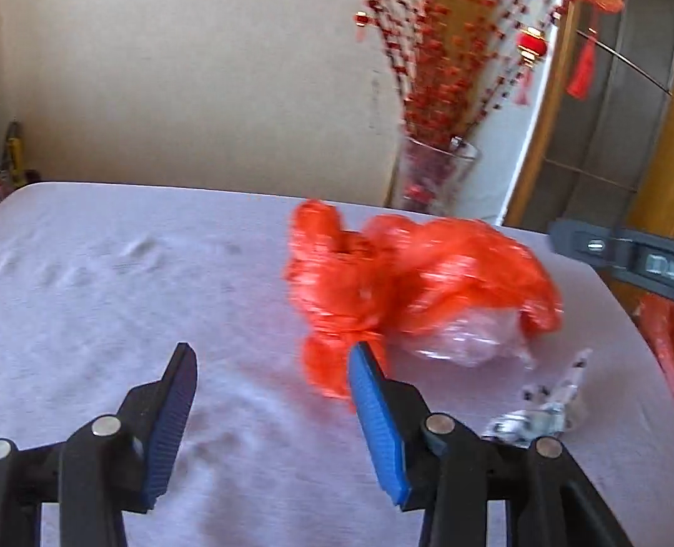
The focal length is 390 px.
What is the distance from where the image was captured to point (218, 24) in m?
0.662

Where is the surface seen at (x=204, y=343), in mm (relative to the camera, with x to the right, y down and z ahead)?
(-80, 44, 222)

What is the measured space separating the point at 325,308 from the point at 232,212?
0.175m

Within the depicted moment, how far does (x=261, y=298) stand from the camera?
265mm

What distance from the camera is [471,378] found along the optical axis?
24.2 cm

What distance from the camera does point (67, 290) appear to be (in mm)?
225

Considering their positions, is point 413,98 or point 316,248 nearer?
point 316,248

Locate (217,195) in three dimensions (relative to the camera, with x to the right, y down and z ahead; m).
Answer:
(-0.120, -0.080, 0.370)

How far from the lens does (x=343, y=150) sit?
2.888ft

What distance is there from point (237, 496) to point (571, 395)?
20.6 centimetres

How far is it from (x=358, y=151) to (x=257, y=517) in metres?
0.843

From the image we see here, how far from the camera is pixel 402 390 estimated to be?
0.313ft

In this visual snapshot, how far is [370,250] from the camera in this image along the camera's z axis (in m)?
0.247

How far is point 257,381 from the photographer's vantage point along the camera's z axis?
0.209 m

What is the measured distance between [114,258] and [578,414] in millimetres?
370

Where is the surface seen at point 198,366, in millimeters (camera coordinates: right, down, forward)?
(-79, 55, 208)

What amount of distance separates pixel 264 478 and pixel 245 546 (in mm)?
37

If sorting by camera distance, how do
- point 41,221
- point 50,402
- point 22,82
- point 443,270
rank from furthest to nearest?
1. point 22,82
2. point 41,221
3. point 443,270
4. point 50,402

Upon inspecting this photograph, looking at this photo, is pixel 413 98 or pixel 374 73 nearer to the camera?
pixel 413 98

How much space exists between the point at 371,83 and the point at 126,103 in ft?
1.880

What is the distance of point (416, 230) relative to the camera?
0.888 feet

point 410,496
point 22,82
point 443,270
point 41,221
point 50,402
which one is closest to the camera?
point 410,496

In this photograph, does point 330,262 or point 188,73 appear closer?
point 330,262
